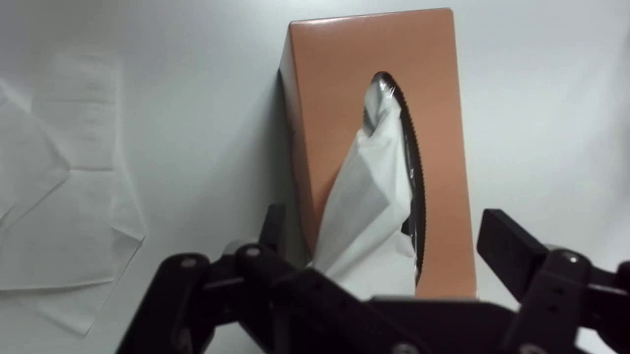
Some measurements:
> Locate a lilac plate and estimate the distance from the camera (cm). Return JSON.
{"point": null, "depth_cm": null}
